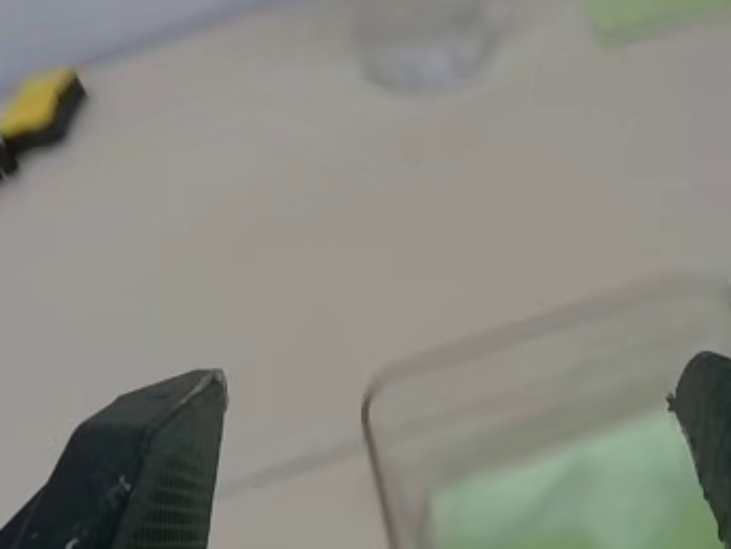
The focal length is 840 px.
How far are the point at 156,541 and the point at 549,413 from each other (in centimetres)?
21.1

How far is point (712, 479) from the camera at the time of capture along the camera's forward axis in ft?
0.31

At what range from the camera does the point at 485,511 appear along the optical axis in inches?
9.24

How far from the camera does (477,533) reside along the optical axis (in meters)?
0.23

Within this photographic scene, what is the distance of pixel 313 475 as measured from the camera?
274 mm

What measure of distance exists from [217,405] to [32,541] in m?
0.04

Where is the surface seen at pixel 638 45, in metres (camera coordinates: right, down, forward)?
(0.145, -0.121, 0.444)

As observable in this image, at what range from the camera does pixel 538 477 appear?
23.8 cm

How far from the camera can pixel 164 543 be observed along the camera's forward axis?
0.247 ft

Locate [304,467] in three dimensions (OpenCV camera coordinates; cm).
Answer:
(-2.0, 6.5, 27.7)

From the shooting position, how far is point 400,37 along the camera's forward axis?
1.453 ft

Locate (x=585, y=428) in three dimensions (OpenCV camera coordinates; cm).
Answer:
(7.0, 4.9, 26.1)

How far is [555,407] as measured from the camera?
0.27 metres

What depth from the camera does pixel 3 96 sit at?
0.62m
